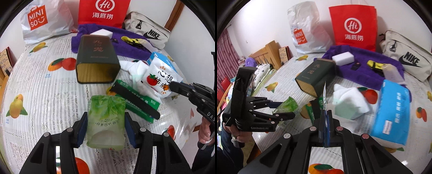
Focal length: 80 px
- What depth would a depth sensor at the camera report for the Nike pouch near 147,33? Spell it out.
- thirty-four centimetres
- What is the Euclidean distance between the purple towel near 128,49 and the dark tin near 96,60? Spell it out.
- sixteen centimetres
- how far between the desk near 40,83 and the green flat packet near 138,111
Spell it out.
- twenty-three centimetres
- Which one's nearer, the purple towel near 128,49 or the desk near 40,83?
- the desk
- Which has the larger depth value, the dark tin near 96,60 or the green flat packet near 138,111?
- the green flat packet
